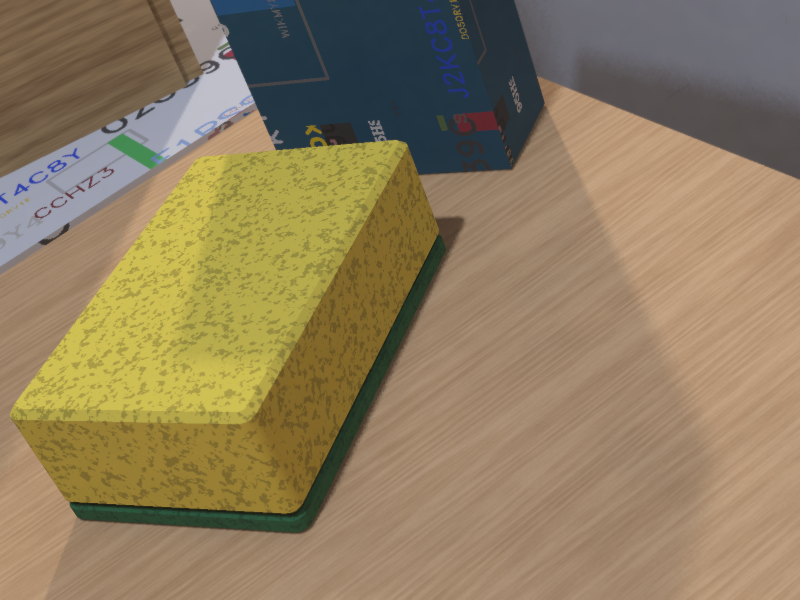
<question>Tell me the distance from the viewpoint to the sponge seen at (x=238, y=341).</question>
<answer>0.341 meters</answer>
<question>Tell me the distance from the viewpoint to the point at (x=377, y=236).</question>
<answer>0.375 meters</answer>
<question>Tell me the distance from the viewpoint to the point at (x=307, y=88).</question>
<answer>0.447 meters</answer>
<question>Tell me the distance from the viewpoint to the point at (x=242, y=98).</question>
<answer>0.537 meters</answer>
<question>Tell me the distance from the viewpoint to the point at (x=181, y=397).</question>
<answer>0.330 meters</answer>
